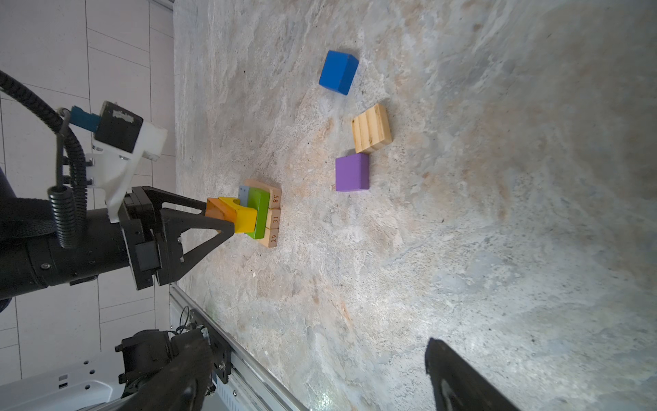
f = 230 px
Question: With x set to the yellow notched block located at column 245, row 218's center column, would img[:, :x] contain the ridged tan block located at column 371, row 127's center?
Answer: no

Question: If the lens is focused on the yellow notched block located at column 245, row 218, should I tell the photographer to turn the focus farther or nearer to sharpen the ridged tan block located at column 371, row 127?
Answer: nearer

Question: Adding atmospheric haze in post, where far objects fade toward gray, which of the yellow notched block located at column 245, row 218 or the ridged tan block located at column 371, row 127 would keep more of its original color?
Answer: the ridged tan block

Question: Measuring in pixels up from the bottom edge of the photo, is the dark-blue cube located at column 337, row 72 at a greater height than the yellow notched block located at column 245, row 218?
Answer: yes

